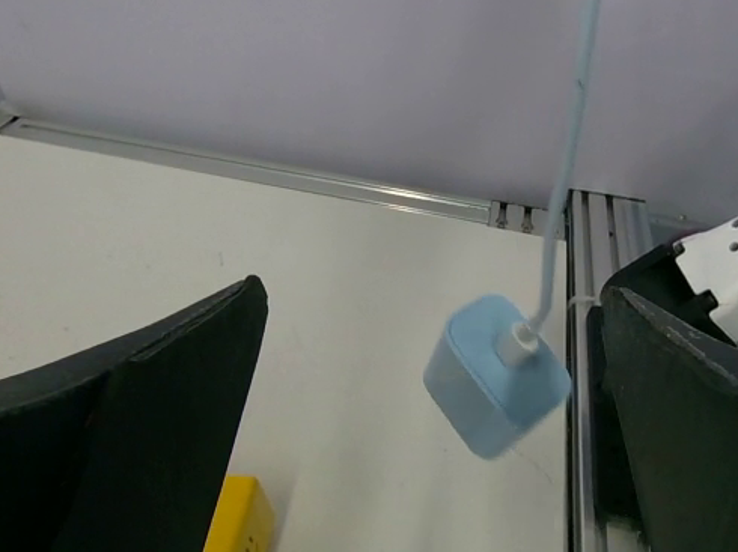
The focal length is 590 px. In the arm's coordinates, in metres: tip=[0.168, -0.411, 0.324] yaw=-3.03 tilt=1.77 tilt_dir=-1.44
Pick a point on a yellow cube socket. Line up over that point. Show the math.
Yellow cube socket: at (241, 525)
Where the gripper would land: below the image
Gap right in the image ≈ -0.090 m
Gap up in the image ≈ 0.046 m
Image right, in the arm's axes = (cos(yaw), sin(yaw)) = (cos(-3.03), sin(-3.03)) = (-0.994, -0.111)
Image up, in the arm's axes = (-sin(yaw), cos(yaw)) = (0.111, -0.994)
Move = gap right · image right + gap up · image up = -0.090 · (-0.994, -0.111) + 0.046 · (0.111, -0.994) = (0.095, -0.036) m
Goal = tip + move = (0.168, -0.411) + (0.095, -0.036) = (0.263, -0.447) m
Length of the move = √(0.095² + (-0.036)²) = 0.102 m
Lined up before the move (within 0.02 m)? 0.102 ≥ 0.02, so no
